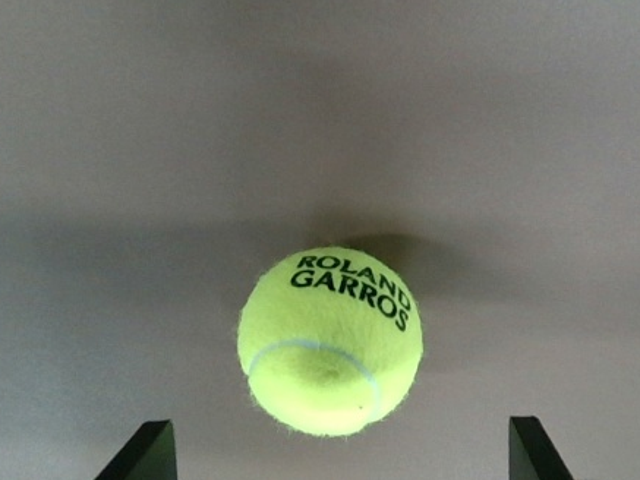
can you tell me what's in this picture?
a yellow-green roland garros tennis ball sits on a plain grey surface, with the dark tips of a gripper showing at the bottom edge.
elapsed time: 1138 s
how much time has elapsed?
1138 s
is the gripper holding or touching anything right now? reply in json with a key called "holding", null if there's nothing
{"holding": null}
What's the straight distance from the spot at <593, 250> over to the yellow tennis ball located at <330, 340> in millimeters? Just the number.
110
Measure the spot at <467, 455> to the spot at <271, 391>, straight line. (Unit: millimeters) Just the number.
134
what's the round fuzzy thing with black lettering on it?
a tennis ball
